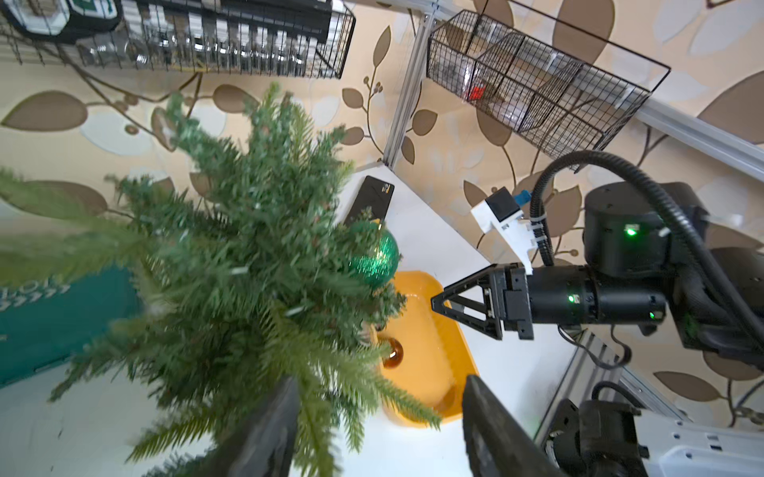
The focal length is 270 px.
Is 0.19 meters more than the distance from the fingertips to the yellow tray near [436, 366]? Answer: No.
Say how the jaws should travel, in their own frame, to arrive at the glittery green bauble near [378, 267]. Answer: Left 0.003 meters, down 0.023 meters, forward 0.112 meters.
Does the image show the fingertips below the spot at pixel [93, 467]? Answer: No.
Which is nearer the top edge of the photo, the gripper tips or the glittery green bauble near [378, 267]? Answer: The glittery green bauble near [378, 267].
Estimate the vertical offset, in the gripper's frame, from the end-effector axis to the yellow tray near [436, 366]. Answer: Down 0.328 meters.
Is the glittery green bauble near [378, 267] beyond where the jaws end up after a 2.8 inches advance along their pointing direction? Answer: Yes.
